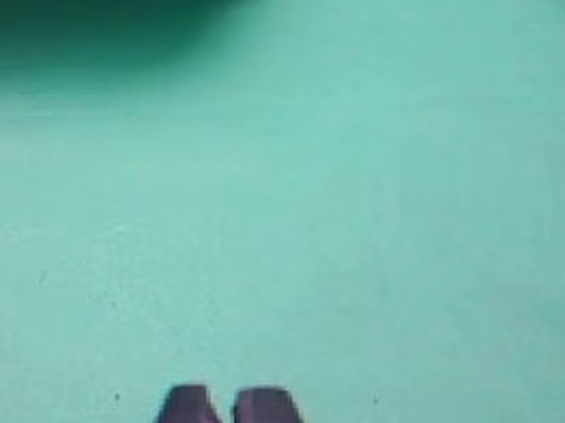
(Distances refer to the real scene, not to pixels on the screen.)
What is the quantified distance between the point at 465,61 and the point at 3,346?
0.201 meters

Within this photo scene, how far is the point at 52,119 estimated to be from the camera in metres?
0.378

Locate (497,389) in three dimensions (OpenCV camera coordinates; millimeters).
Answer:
(56, 46, 282)

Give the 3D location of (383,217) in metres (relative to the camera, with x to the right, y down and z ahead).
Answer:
(0.032, 0.002, 0.333)

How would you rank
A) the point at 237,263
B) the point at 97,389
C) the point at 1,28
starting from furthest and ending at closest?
1. the point at 1,28
2. the point at 237,263
3. the point at 97,389

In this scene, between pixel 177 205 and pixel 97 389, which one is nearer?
pixel 97 389

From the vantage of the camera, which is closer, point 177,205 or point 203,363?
point 203,363

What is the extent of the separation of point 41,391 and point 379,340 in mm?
93

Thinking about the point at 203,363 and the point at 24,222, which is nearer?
the point at 203,363

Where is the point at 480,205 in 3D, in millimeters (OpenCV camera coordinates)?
(62, -2, 335)

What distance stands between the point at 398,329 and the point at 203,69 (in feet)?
0.486

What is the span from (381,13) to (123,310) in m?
0.182

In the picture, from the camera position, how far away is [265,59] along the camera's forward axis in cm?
40.3

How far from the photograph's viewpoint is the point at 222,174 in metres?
0.352

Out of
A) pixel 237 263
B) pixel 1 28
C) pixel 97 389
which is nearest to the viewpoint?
pixel 97 389

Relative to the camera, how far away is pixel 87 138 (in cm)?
36.9

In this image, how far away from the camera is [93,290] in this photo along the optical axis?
1.026 ft

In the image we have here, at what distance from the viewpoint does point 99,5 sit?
17.33 inches

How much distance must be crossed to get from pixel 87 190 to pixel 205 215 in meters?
0.043

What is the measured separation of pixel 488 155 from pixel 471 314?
2.83 inches

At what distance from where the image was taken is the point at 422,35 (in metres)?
0.412

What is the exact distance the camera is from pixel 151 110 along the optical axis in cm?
38.1

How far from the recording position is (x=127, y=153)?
0.362 metres
